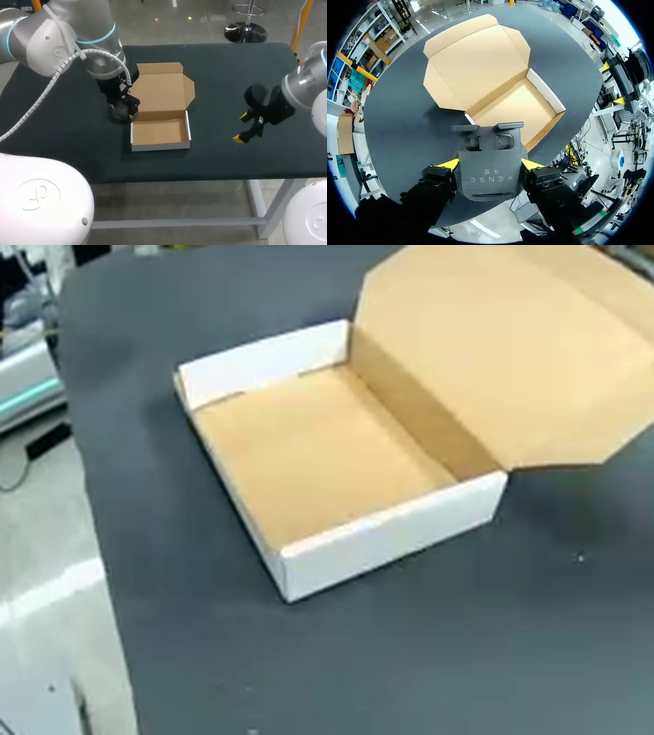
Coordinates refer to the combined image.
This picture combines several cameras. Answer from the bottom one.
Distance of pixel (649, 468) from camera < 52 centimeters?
Yes
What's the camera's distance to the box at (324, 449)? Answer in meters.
0.37
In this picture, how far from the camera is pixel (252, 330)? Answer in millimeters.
495
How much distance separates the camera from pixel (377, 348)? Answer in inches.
15
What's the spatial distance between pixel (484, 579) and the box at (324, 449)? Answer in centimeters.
14
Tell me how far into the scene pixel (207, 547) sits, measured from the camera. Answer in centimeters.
32
